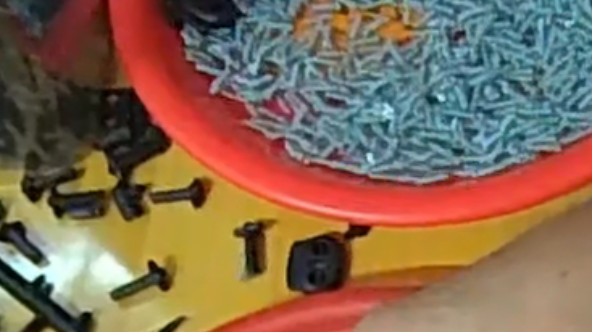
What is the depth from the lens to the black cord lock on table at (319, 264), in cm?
37.2
